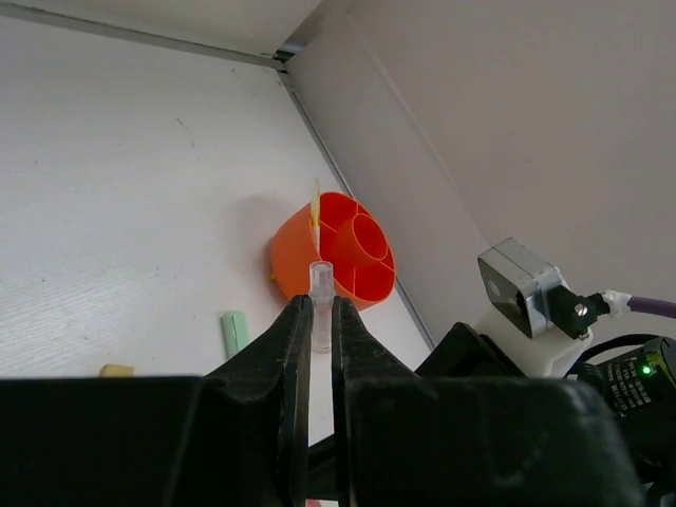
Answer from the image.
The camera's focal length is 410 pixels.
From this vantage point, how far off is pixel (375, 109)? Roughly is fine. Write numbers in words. seventy-four centimetres
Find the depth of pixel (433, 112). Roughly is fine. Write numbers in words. sixty-nine centimetres
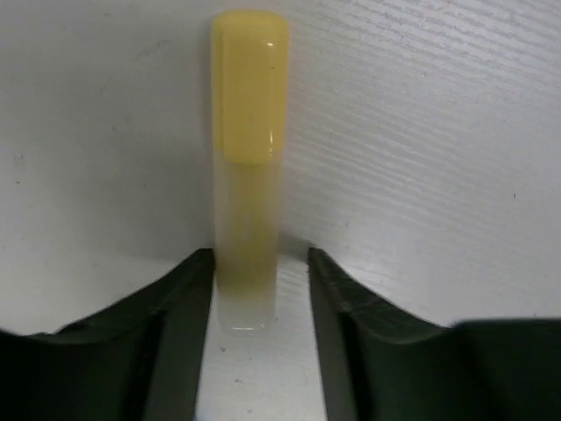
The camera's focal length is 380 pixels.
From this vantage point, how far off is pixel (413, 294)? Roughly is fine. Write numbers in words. sixteen centimetres
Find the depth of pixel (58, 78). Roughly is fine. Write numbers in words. twelve centimetres
